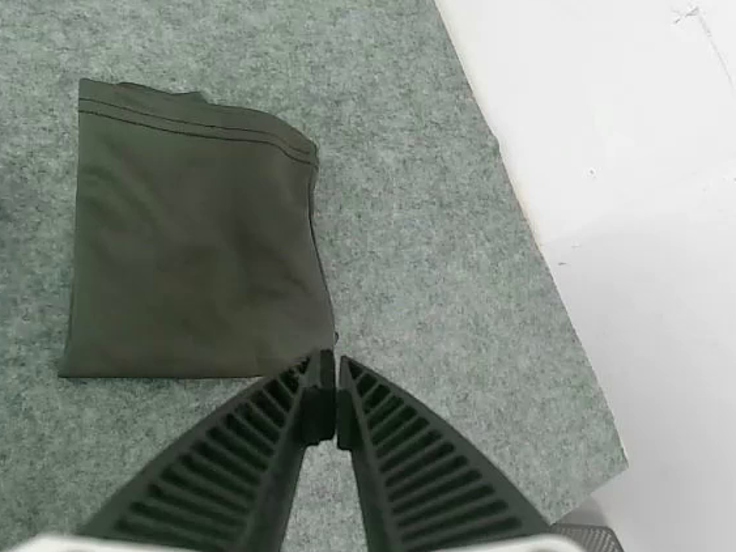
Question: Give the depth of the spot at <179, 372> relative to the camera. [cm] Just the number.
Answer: 33.4

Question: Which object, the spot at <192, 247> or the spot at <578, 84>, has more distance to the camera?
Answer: spot at <578, 84>

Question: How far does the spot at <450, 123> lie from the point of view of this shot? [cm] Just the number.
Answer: 50.1

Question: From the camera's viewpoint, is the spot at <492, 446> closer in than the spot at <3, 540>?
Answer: nope

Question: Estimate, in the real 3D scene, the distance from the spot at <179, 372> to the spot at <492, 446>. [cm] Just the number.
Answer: 23.3

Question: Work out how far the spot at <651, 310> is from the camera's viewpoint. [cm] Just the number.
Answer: 46.0

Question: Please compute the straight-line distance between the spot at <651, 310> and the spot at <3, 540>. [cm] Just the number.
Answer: 44.6

